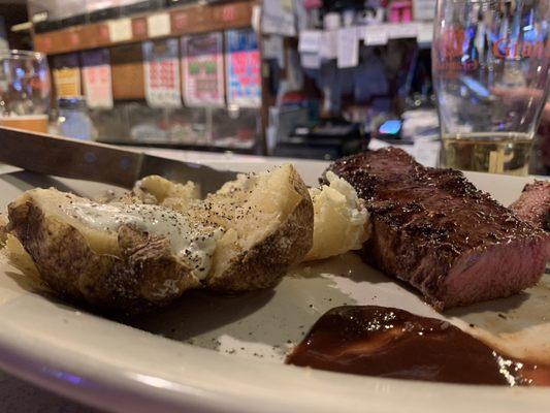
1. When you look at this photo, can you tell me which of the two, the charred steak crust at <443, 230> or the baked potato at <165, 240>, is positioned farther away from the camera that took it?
the charred steak crust
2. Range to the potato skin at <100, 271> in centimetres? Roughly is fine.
approx. 27 cm
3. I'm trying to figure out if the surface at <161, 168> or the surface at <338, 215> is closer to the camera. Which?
the surface at <338, 215>
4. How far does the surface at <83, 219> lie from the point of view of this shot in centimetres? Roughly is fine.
approx. 28 cm
